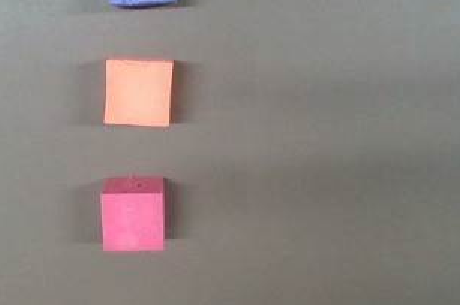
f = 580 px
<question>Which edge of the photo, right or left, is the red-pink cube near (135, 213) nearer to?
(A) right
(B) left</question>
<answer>(B)</answer>
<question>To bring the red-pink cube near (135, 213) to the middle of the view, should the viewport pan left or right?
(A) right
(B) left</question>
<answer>(B)</answer>
